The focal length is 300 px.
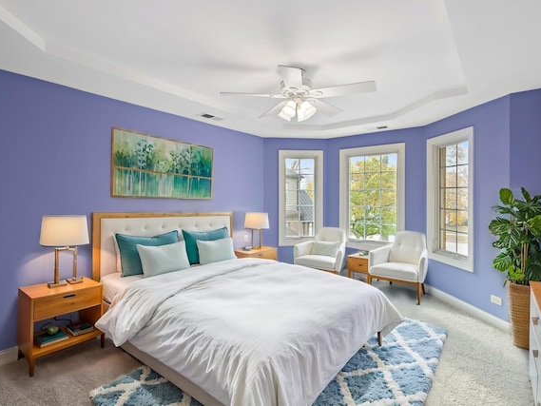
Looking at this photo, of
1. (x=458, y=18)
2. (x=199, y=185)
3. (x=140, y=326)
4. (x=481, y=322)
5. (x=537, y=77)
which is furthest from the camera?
(x=199, y=185)

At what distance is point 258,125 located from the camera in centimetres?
450

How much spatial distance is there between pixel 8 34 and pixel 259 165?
3.53 meters

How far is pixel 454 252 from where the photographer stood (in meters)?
4.14

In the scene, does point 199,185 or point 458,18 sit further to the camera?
point 199,185

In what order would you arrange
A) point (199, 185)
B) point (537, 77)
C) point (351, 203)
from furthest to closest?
point (351, 203) → point (199, 185) → point (537, 77)

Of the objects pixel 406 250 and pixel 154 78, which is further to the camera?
pixel 406 250

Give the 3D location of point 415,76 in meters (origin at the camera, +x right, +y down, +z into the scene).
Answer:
(1.44, -1.25, 2.96)

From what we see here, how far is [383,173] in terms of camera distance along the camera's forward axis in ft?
16.7

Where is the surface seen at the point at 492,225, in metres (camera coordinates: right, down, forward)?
(2.20, 0.23, 2.97)

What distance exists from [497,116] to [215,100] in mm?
3186

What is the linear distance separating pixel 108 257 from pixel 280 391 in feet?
8.13

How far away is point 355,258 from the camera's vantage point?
4614mm

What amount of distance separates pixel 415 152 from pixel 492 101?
139 cm

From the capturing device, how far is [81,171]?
3087 millimetres

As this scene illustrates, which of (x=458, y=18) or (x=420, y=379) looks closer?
(x=458, y=18)

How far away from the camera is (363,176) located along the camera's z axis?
5268mm

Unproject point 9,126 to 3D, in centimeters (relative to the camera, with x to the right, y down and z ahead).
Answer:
(-223, -65, 263)

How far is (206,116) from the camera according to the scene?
402 centimetres

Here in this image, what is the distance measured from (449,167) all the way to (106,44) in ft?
14.2

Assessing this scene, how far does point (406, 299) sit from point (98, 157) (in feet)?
13.7

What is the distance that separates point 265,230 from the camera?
5.21m

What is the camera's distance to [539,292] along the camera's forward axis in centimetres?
210
